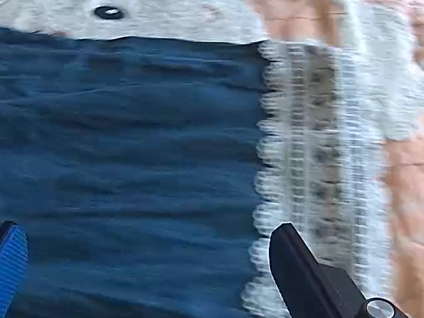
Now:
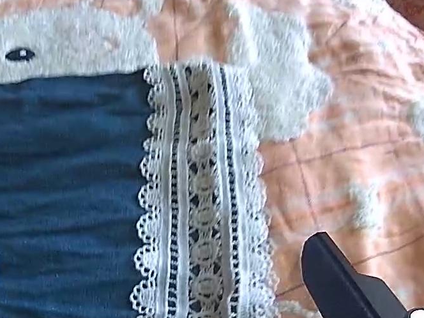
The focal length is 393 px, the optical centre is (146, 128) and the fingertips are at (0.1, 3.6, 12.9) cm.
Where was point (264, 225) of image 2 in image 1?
[386, 228]
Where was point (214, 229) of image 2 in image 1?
[339, 227]
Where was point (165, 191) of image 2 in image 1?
[284, 179]
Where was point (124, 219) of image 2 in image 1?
[239, 206]
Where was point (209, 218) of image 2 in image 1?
[334, 214]
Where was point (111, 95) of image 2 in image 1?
[223, 66]
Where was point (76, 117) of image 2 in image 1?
[183, 86]
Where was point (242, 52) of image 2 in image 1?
[353, 40]
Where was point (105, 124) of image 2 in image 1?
[216, 98]
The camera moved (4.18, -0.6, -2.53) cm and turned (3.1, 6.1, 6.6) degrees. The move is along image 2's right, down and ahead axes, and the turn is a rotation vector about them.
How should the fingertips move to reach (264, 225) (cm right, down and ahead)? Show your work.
Same point in image 1: (386, 228)
Lens distortion: too large to triangulate
Depth by eye ≈ 19.3 cm
Right of the camera ≈ 6.1 cm
Down from the camera ≈ 5.0 cm
From the fingertips = (right, down, depth) - fingertips = (6.1, 5.0, 19.3) - (0.1, 3.6, 12.9) = (6.0, 1.4, 6.4) cm
Between the fingers? no
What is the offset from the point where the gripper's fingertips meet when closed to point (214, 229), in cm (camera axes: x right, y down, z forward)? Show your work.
Same point in image 1: (339, 227)
Lens distortion: too large to triangulate
Depth by eye ≈ 19.3 cm
Right of the camera ≈ 3.5 cm
Down from the camera ≈ 5.1 cm
From the fingertips = (right, down, depth) - fingertips = (3.5, 5.1, 19.3) - (0.1, 3.6, 12.9) = (3.4, 1.5, 6.4) cm
Between the fingers? no
